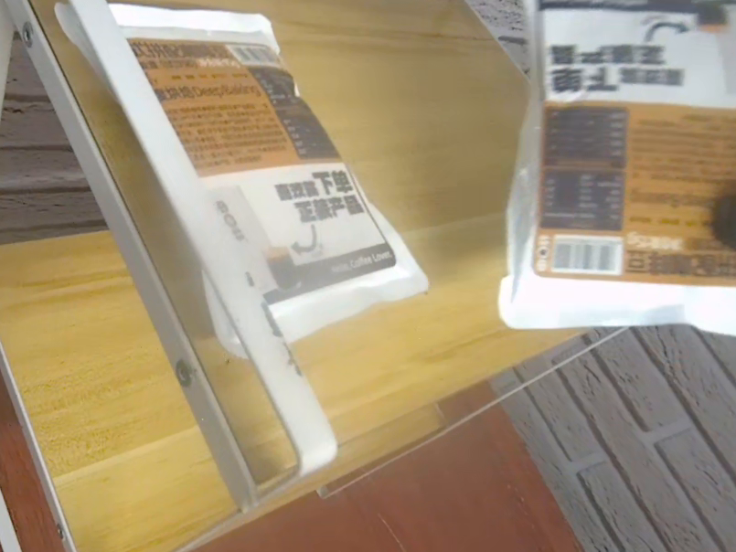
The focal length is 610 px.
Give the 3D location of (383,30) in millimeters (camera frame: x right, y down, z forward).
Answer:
(3, -114, 337)

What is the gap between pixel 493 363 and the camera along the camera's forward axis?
0.808 ft

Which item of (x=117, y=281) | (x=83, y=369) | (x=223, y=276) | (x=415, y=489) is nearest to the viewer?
(x=223, y=276)

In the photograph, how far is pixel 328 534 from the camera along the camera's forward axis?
556mm

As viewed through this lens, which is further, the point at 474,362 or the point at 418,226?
the point at 418,226

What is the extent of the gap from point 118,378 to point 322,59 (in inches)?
7.47

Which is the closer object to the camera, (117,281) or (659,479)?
(117,281)

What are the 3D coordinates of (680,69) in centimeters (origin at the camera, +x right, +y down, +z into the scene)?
(10.9, -7.0, 28.3)

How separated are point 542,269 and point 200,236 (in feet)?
0.444

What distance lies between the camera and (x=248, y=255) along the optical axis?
6.98 inches

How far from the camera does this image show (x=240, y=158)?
7.52 inches

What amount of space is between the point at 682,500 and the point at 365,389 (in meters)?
0.639

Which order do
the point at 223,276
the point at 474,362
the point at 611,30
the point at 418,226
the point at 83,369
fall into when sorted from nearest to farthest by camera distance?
the point at 223,276 → the point at 474,362 → the point at 418,226 → the point at 611,30 → the point at 83,369

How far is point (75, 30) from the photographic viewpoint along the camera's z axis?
177 mm

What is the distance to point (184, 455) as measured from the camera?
1.078ft

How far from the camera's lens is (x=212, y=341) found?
17.1 centimetres

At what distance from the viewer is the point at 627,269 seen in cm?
25.4

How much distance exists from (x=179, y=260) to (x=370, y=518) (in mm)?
476

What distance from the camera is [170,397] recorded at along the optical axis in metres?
0.342

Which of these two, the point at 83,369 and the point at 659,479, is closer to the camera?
the point at 83,369

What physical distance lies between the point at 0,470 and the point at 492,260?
0.365 metres

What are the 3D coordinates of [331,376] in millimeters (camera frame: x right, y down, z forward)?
(-12, 29, 193)

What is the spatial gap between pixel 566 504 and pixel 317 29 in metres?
0.674
